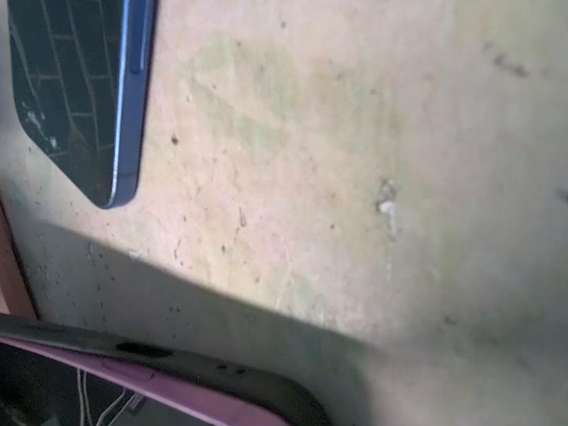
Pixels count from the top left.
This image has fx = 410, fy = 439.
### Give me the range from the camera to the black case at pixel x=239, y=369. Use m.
0.101 metres from the camera.

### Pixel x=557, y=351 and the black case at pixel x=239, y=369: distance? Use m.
Around 0.067 metres, point to point.

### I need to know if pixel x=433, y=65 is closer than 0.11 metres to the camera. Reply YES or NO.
YES

